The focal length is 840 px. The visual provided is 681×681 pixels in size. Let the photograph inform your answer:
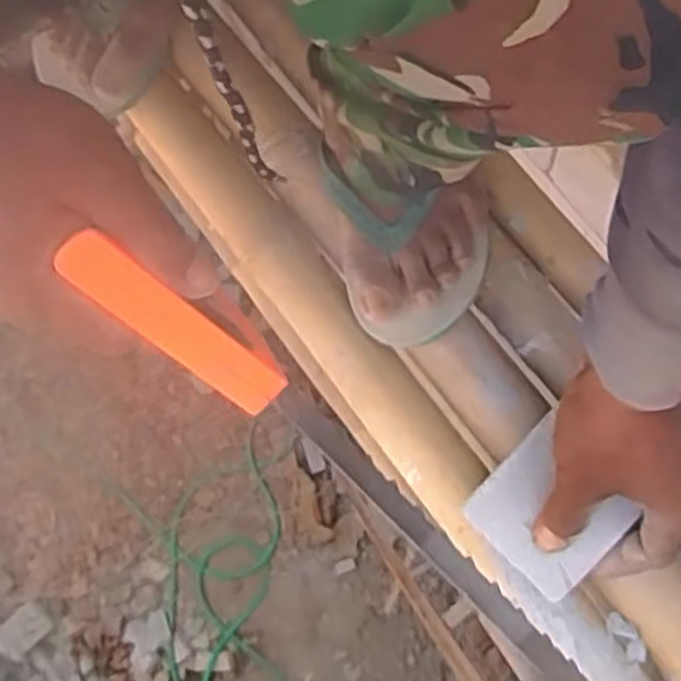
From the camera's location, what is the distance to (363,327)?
626 millimetres

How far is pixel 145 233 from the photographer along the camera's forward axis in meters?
0.359

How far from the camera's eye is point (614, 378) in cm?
41.3

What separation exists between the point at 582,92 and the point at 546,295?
430 mm

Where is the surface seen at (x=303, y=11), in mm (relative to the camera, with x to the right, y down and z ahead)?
(-13, -111, 273)

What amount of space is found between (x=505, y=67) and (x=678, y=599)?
0.473 meters

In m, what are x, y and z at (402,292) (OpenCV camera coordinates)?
(0.046, -0.036, 0.610)

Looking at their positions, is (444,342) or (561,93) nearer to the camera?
(561,93)

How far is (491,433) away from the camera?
62.0 centimetres

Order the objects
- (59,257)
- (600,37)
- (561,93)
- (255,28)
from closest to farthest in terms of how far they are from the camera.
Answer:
(600,37)
(561,93)
(59,257)
(255,28)

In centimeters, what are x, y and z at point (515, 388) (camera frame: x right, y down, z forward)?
(13.0, 3.4, 61.9)

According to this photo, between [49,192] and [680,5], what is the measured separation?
254 millimetres

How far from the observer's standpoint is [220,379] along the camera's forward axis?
0.396 meters

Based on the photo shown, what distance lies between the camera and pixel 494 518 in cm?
53.9

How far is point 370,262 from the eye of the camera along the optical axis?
611 mm

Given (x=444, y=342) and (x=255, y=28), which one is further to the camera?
(x=255, y=28)

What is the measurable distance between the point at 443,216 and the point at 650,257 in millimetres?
252

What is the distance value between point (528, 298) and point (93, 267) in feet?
1.208

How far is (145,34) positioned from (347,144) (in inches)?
8.00

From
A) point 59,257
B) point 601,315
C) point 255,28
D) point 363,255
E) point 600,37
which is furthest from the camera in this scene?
point 255,28

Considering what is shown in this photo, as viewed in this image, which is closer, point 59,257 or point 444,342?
point 59,257

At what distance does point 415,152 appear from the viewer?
486 millimetres

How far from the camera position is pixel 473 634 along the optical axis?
8.869ft
